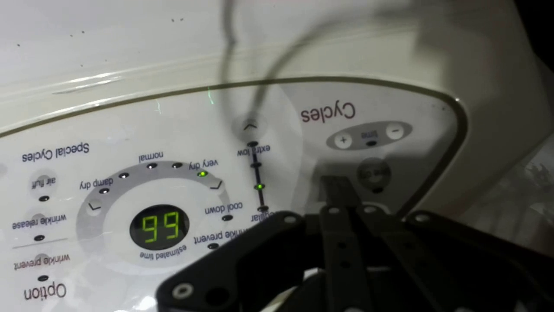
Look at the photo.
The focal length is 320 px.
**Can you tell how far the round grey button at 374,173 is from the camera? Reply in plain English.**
Along the camera's viewing axis, the round grey button at 374,173 is 18.4 cm out.

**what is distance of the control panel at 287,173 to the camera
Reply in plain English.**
From the viewpoint of this photo, the control panel at 287,173 is 18.3 cm away.

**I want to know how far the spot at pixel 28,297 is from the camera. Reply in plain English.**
From where the picture was taken, the spot at pixel 28,297 is about 17.9 cm away.

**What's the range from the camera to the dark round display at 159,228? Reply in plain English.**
As far as I can tell, the dark round display at 159,228 is 18.1 cm from the camera.

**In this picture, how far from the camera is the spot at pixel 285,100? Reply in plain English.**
The range from the camera to the spot at pixel 285,100 is 19.0 cm.

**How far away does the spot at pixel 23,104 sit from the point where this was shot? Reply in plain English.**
The spot at pixel 23,104 lies at roughly 20.0 cm from the camera.

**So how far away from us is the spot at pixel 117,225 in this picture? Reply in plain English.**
Along the camera's viewing axis, the spot at pixel 117,225 is 18.1 cm out.

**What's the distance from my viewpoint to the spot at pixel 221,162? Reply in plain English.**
The camera sees the spot at pixel 221,162 at a depth of 18.4 cm.

